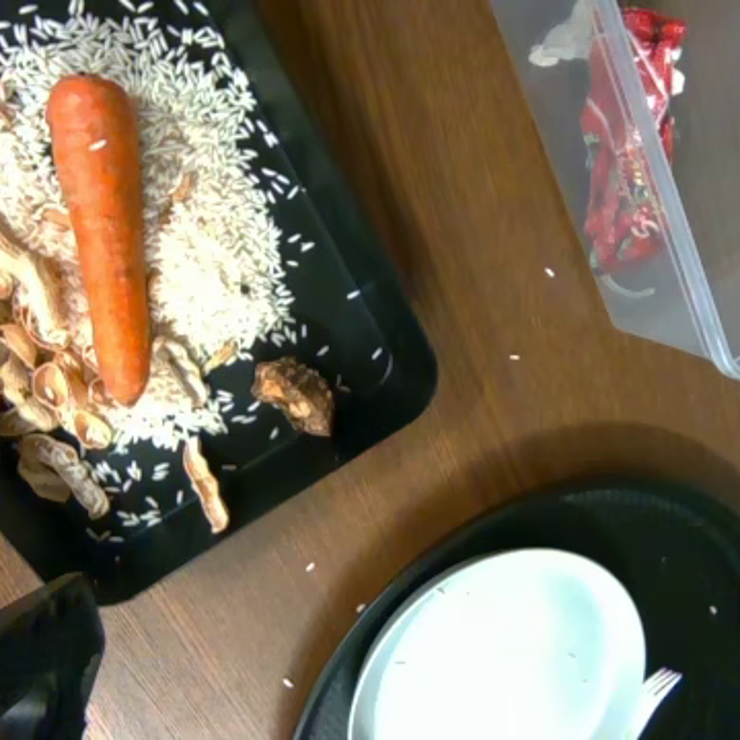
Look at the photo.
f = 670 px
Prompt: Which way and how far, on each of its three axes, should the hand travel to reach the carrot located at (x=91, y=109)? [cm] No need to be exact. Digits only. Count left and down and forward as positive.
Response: [13, -5, 20]

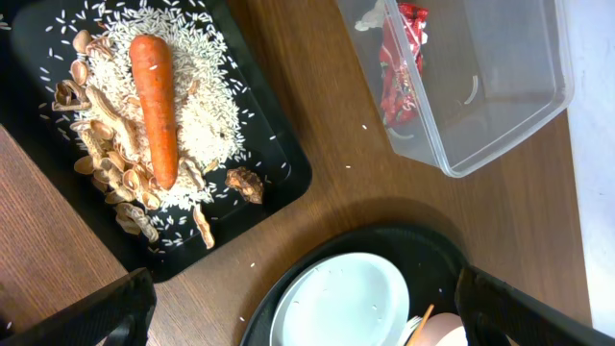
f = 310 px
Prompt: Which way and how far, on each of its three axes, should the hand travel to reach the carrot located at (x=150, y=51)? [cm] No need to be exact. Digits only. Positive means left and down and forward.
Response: [13, -5, 20]

